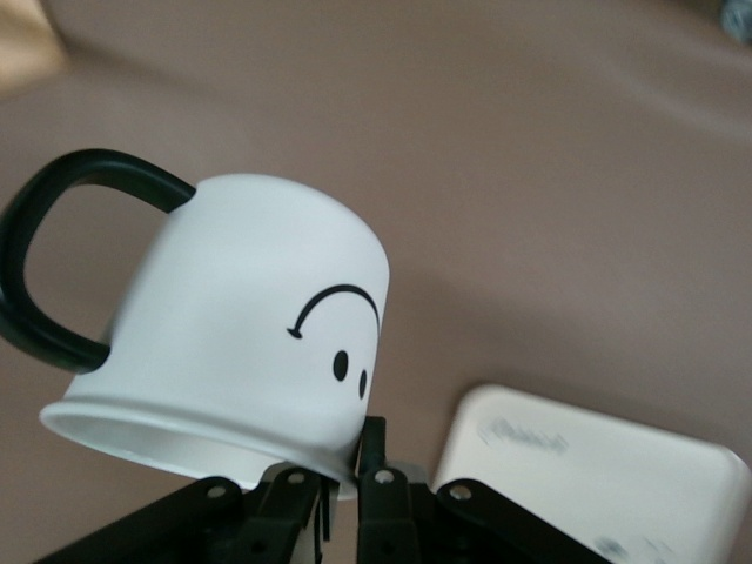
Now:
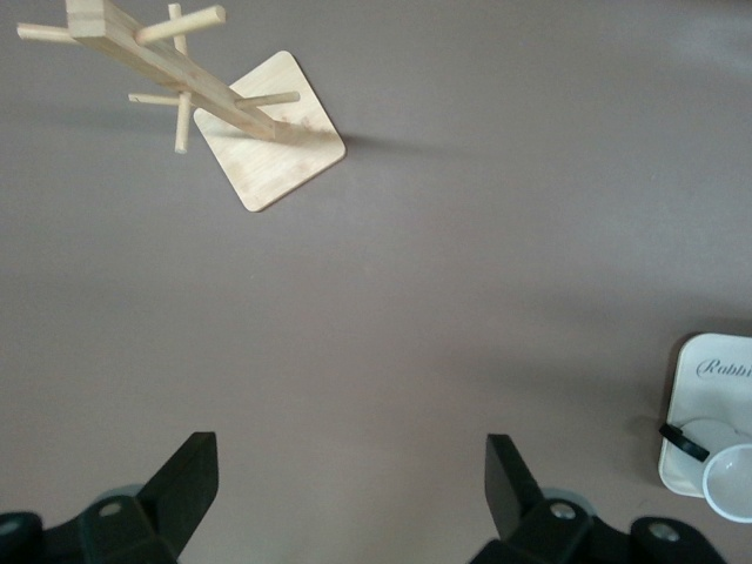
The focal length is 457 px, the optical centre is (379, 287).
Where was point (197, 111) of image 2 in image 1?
out of view
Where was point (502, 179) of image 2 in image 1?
[269, 136]
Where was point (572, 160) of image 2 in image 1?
[364, 130]
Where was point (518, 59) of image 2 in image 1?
out of view
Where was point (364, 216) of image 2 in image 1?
hidden
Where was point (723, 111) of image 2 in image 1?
[554, 106]
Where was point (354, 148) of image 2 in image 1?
[71, 51]
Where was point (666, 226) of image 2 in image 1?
[469, 239]
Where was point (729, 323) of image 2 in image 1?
[524, 375]
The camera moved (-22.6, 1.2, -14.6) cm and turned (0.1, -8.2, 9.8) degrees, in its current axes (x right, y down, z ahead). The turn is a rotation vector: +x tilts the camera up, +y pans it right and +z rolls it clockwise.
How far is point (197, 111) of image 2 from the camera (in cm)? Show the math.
In image 1: out of view, so can't triangulate
Depth ≈ 62.2 cm
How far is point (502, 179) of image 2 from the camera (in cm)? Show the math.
In image 1: (269, 136)
Lens distortion: small
Corrected for the turn = (269, 136) rotated by (-0.1, 8.2, -9.8) degrees = (313, 156)
Shift in x = 313 - 502 = -189 px
Pixels from centre = 313 - 379 = -66 px
Depth = (focal length * move right - pixels from centre * move ahead) / shift = (457 * (-22.6) - (-66) * (-14.6)) / (-189) = (-10328.2 - 963.6) / (-189) = -11291.8 / (-189) = 59.7 cm
